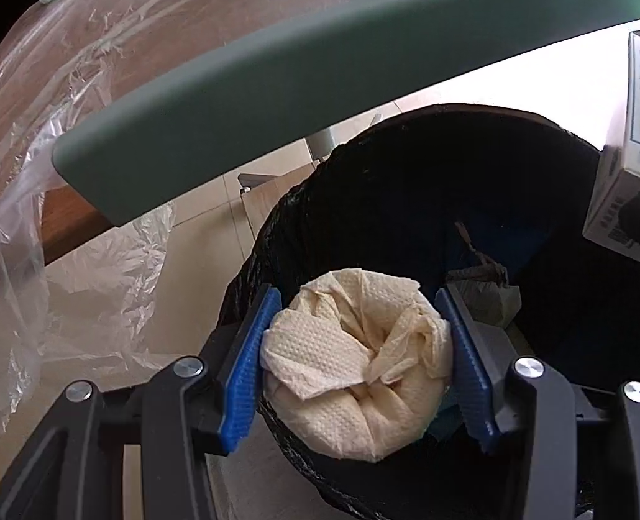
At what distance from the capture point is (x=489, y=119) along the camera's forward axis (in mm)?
200

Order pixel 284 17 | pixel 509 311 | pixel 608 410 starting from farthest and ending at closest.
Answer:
pixel 509 311, pixel 284 17, pixel 608 410

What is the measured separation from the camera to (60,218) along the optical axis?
0.372 feet

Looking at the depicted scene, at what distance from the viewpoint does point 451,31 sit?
0.098m

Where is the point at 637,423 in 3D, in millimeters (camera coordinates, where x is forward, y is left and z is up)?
(52, -62, -37)

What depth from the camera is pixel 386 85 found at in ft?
0.359

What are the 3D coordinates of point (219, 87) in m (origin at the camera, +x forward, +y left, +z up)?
(0.091, 0.027, 0.044)

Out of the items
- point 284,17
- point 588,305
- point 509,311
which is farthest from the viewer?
point 509,311

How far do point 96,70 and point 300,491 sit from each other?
0.306m

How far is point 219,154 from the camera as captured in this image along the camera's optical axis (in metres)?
0.109

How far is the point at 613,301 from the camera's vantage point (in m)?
0.195

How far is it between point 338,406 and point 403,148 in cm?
17.1

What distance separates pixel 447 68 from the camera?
0.364 ft

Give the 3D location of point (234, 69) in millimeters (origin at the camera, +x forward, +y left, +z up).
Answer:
(89, 23, 49)

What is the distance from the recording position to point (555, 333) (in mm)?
272

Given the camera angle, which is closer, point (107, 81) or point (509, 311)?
point (107, 81)

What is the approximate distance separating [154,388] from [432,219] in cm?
23.0

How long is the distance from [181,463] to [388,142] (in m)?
0.200

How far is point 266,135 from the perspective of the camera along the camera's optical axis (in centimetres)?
11.0

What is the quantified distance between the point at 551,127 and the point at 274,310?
19.0 cm

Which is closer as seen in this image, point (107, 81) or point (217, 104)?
point (217, 104)

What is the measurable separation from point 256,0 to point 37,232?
13.1 cm

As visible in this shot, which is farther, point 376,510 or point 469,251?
point 469,251
